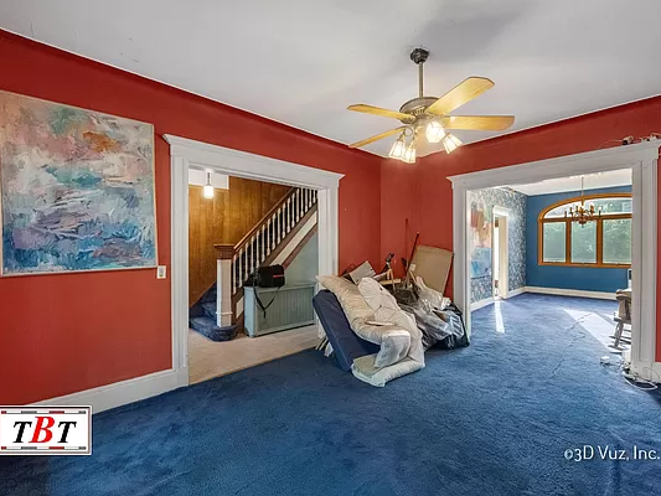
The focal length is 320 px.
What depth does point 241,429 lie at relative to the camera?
2178mm

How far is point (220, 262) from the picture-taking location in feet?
14.7

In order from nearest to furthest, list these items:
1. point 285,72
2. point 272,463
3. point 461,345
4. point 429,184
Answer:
point 272,463 → point 285,72 → point 461,345 → point 429,184

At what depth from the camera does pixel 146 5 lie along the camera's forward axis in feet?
5.79

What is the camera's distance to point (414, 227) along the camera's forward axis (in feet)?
15.8

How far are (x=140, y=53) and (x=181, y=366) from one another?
8.24 ft

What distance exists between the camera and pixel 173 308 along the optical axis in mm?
2783

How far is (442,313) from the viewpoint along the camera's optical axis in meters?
3.92

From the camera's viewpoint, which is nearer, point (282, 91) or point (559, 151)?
point (282, 91)

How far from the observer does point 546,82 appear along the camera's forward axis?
2.63m

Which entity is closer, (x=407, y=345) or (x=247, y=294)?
(x=407, y=345)

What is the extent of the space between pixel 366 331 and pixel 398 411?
29.0 inches

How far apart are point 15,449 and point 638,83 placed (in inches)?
206

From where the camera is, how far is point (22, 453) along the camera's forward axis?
191cm

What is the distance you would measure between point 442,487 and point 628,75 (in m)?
3.27

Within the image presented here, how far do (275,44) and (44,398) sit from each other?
2.91 m

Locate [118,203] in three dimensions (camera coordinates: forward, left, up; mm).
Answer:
(2434, 1647, 341)

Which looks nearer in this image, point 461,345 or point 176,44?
point 176,44

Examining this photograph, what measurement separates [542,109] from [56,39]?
4.04 meters

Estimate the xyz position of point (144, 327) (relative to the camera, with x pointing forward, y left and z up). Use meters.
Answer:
(2.63, 1.56, -0.67)

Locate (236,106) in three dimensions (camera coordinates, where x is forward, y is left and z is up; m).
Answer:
(3.06, 0.92, 1.37)

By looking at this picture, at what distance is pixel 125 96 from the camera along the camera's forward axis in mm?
2511

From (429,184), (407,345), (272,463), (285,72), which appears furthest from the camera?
(429,184)
